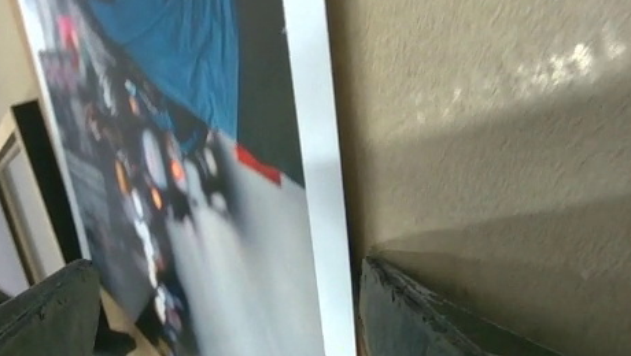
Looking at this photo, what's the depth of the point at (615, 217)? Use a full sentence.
The z-distance from the camera to the point at (615, 217) is 0.10 m.
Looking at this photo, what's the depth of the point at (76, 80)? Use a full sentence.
The z-distance from the camera to the point at (76, 80) is 0.30 m.
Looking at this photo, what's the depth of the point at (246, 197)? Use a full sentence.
The z-distance from the camera to the point at (246, 197) is 0.19 m.
